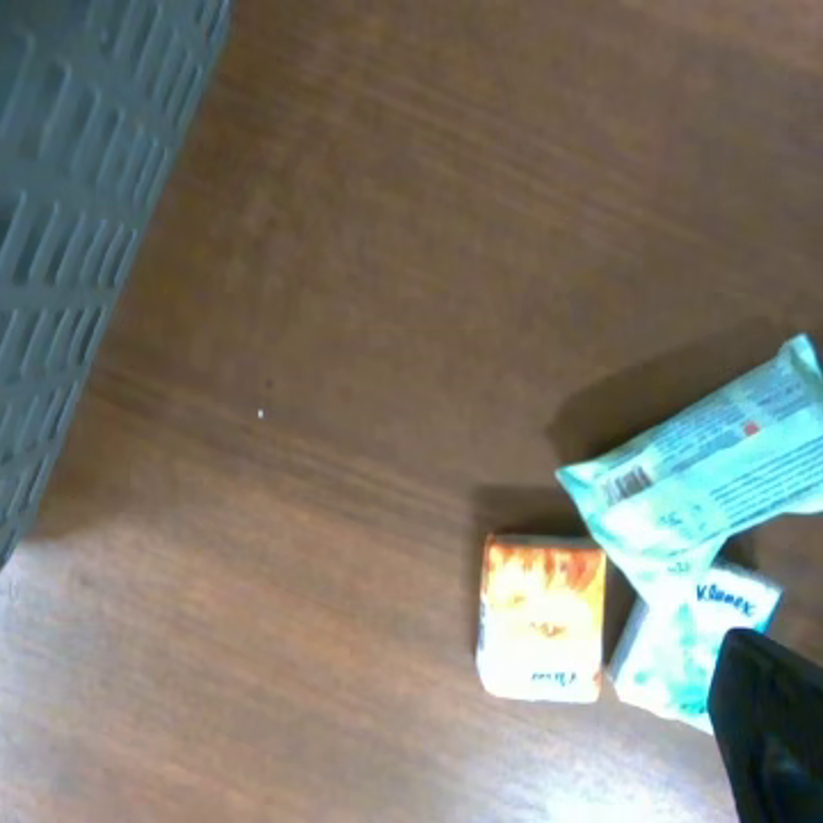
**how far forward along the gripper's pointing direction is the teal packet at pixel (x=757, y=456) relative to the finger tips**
0.209 meters

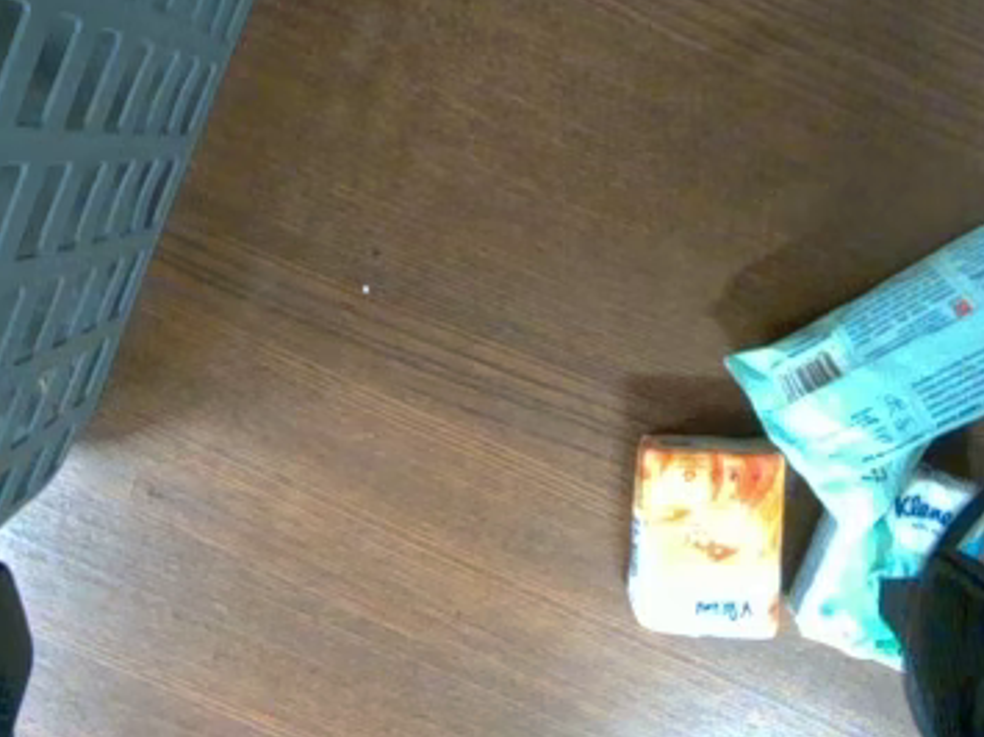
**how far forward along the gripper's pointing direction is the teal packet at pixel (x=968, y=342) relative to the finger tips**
0.206 meters

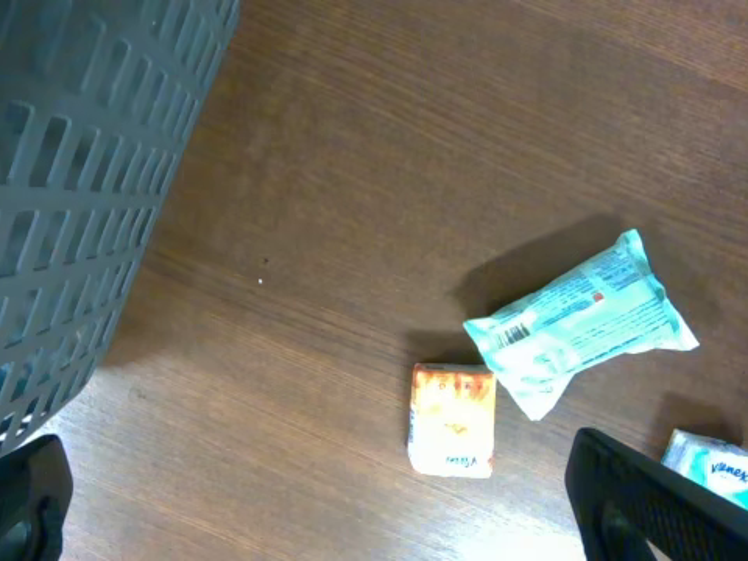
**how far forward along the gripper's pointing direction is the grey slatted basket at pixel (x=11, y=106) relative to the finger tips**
0.091 meters

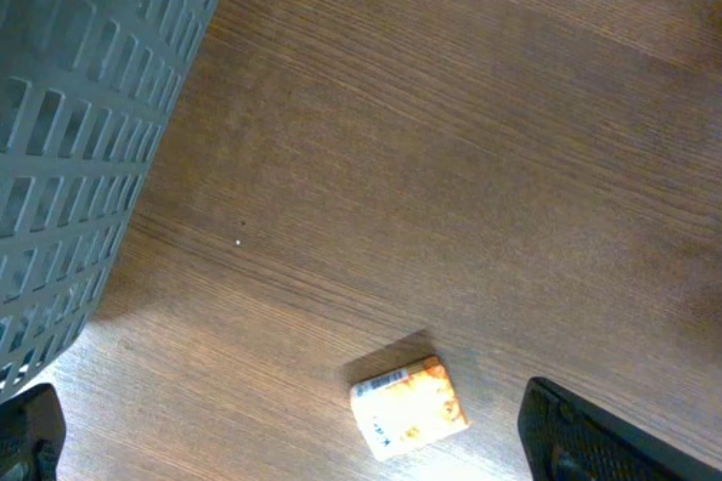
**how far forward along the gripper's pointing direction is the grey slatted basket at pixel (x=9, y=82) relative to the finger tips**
0.088 meters

